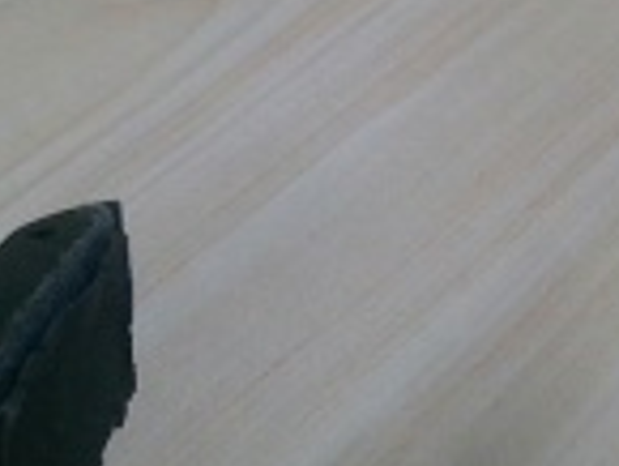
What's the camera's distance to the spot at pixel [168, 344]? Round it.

about 16 centimeters

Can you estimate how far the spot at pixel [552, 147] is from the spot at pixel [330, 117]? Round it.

about 5 centimeters

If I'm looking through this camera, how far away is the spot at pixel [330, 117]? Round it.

about 19 centimeters

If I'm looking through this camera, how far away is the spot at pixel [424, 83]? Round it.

about 20 centimeters

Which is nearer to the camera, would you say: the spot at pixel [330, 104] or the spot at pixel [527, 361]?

the spot at pixel [527, 361]

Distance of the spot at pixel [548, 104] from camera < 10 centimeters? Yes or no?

no

